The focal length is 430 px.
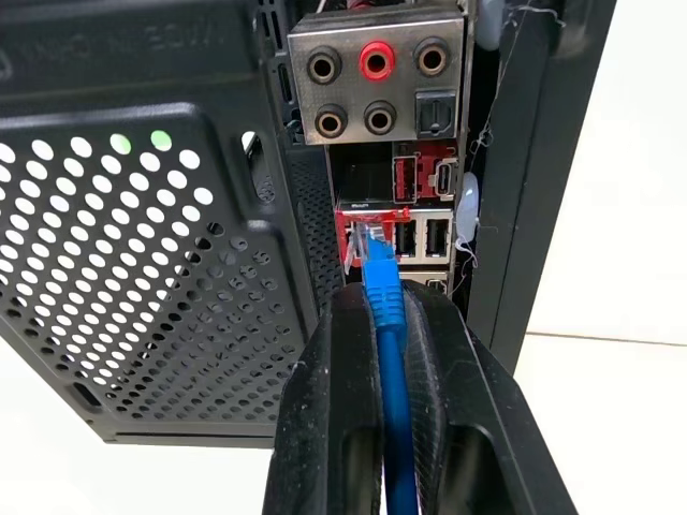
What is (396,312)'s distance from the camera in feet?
0.280

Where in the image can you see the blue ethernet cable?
[385,323]

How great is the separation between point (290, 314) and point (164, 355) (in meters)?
0.057

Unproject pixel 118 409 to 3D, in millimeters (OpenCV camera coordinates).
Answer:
(-100, 69, 191)

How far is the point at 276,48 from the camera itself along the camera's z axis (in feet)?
0.313

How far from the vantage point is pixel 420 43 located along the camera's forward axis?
3.57 inches

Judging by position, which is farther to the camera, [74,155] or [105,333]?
[105,333]

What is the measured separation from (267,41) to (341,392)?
0.076 meters

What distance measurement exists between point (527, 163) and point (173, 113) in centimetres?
8.8

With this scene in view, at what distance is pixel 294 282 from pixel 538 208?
7.5cm

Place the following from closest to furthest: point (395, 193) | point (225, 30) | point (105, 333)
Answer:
point (225, 30)
point (395, 193)
point (105, 333)

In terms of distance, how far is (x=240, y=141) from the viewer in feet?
0.350

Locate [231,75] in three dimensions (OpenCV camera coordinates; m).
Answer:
(-0.024, -0.041, 0.095)

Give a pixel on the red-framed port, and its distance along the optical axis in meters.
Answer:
(355,218), 0.121 meters

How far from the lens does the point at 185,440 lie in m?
0.205

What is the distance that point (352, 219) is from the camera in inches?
4.79

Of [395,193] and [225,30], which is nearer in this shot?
[225,30]

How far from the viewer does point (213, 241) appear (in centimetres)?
12.7

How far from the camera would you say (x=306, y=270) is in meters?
0.135
